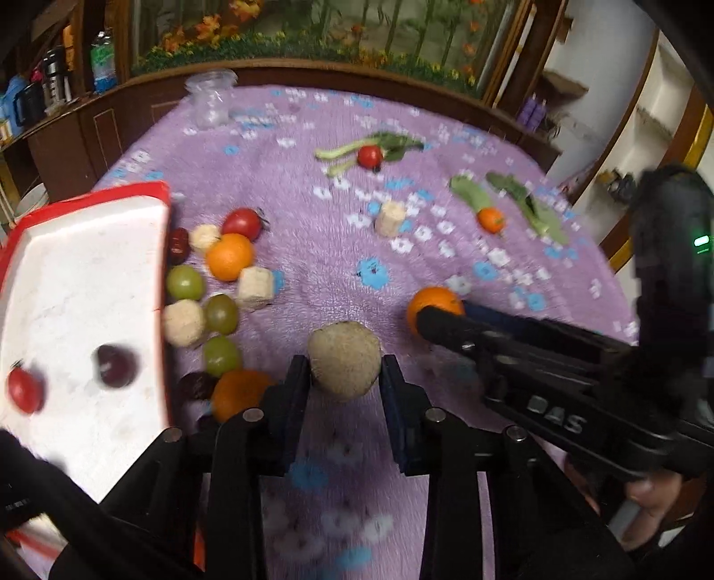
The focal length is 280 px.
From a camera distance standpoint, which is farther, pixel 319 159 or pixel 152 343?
pixel 319 159

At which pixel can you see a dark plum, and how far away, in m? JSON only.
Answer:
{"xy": [116, 366], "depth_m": 0.117}

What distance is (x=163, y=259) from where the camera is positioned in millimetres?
162

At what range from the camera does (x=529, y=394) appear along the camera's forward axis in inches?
2.58

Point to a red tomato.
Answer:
[25,388]

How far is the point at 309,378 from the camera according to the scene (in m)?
0.114

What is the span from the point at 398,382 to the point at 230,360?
0.099 m

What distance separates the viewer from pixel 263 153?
301 millimetres

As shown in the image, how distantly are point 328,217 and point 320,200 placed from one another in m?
0.027

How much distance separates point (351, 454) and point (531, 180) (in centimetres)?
63.0

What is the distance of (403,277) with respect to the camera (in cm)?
22.3

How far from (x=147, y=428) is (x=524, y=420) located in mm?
187

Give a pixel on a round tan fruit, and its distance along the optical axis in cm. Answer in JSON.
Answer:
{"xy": [345, 364], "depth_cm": 11.0}

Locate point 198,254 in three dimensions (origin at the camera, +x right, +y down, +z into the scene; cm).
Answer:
(-11.4, -2.9, 19.5)

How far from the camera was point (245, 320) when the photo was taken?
0.176 meters

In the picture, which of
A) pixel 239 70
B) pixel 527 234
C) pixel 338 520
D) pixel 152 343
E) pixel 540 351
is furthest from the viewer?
pixel 239 70

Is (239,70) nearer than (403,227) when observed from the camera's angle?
No

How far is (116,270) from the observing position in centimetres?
16.5

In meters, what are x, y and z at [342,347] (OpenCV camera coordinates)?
(0.000, 0.023, 0.113)

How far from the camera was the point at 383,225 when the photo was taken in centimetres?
24.0
